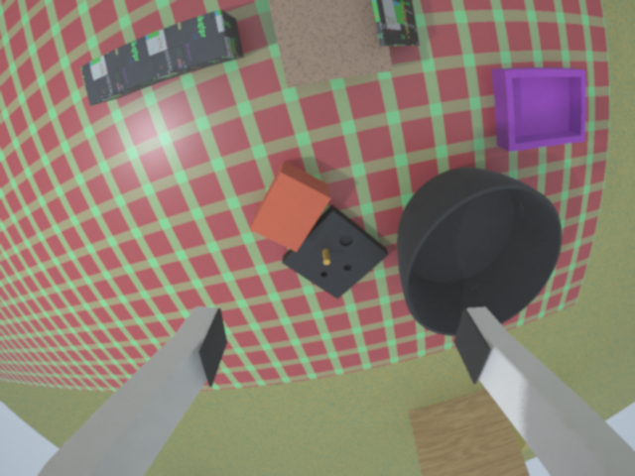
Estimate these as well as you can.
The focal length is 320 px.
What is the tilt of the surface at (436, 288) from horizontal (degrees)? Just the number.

77

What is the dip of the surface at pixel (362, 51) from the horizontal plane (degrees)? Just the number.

0

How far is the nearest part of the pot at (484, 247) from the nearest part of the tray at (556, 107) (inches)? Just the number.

0.9

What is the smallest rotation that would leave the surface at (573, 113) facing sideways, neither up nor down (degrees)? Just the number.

3

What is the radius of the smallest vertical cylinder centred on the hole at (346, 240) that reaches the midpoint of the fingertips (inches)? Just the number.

2.7

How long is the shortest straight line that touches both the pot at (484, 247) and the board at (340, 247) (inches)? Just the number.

0.4

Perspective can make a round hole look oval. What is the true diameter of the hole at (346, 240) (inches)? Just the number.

0.5

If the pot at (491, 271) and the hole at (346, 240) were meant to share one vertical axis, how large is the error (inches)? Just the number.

4.7

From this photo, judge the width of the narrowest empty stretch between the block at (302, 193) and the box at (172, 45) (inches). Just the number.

3.8

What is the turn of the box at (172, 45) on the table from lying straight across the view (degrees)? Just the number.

9

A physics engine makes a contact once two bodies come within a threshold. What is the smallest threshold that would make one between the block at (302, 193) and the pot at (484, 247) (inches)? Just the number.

2.7

